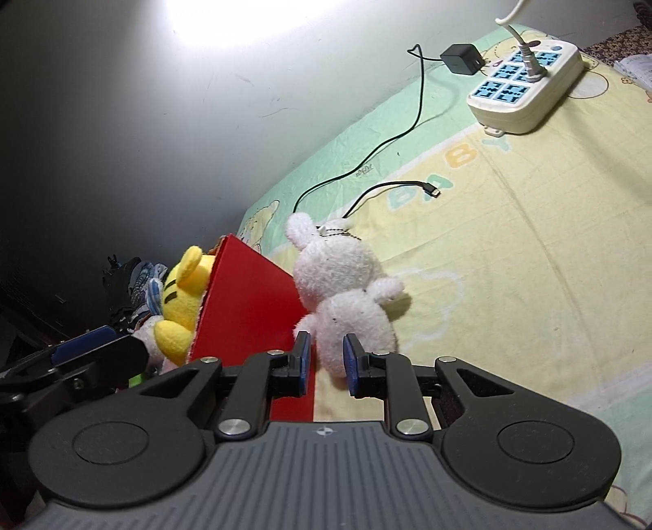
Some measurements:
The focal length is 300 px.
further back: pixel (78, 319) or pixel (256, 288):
Pixel (78, 319).
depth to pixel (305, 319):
27 centimetres.
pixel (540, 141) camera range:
23 centimetres.
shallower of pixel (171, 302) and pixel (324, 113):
Pixel (171, 302).
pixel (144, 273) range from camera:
81 centimetres.
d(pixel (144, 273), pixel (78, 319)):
134 centimetres.
